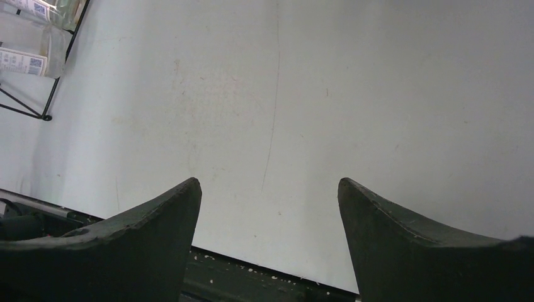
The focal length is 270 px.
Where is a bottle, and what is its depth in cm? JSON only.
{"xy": [34, 42], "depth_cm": 41.8}
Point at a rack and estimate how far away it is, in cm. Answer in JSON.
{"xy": [32, 112], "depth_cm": 52.9}
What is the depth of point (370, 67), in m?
0.325
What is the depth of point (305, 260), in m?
0.331
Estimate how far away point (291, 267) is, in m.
0.336
